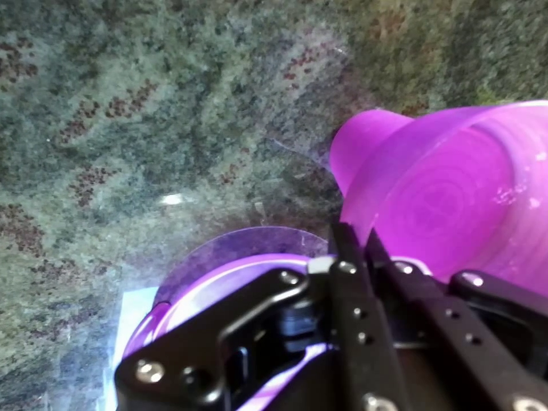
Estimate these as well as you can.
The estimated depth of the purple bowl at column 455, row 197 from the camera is 200 mm.
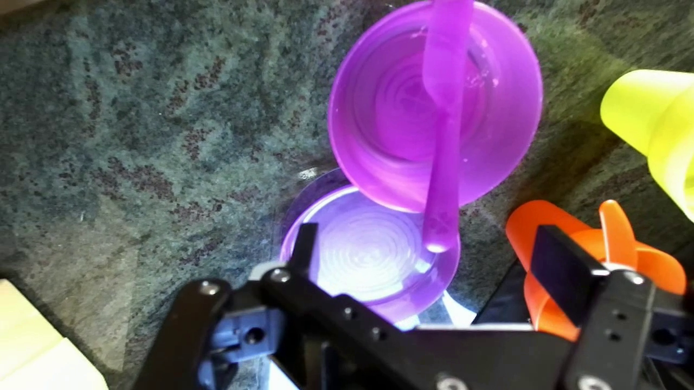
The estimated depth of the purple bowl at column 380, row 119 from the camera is 263 mm.
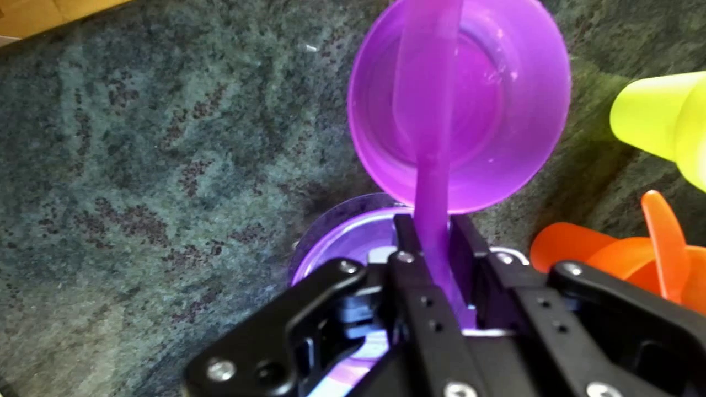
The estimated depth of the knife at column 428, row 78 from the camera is 153 mm.
